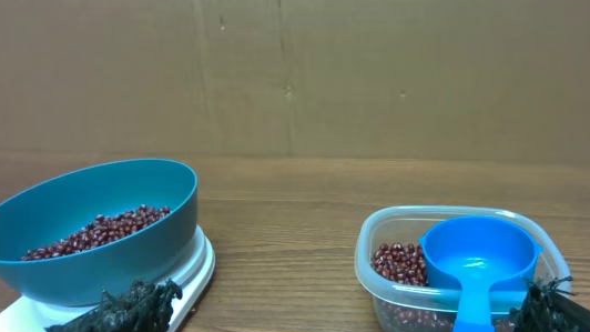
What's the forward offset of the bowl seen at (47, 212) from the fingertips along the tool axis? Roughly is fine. Approx. 22 cm.
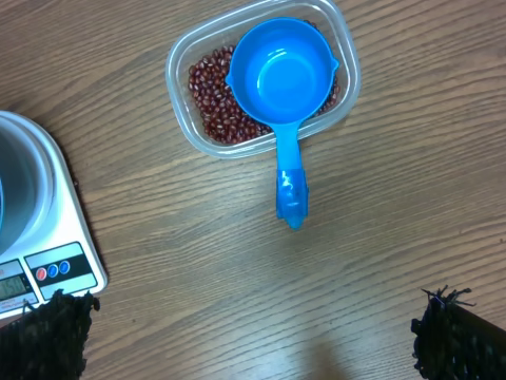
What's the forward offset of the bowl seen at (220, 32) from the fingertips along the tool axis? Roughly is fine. Approx. 25 cm.
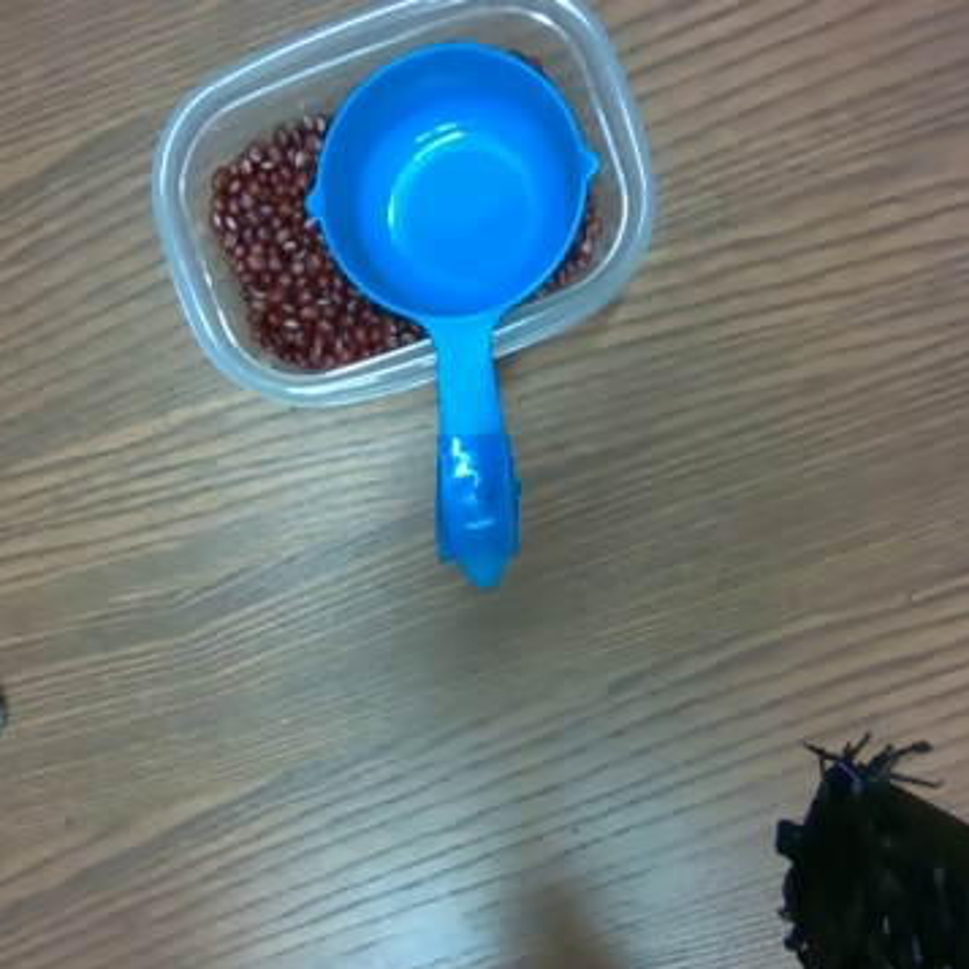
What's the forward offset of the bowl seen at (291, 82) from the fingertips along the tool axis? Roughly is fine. Approx. 25 cm.
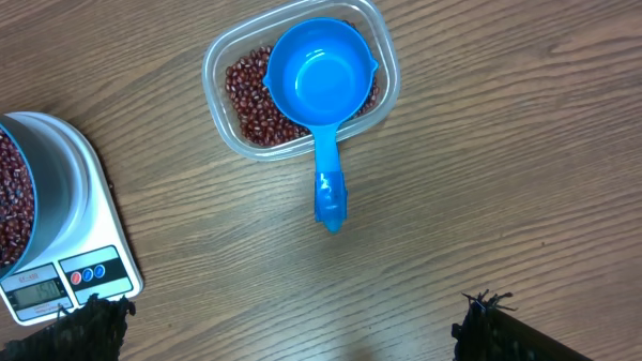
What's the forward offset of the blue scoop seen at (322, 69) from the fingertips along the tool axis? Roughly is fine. Approx. 27 cm.
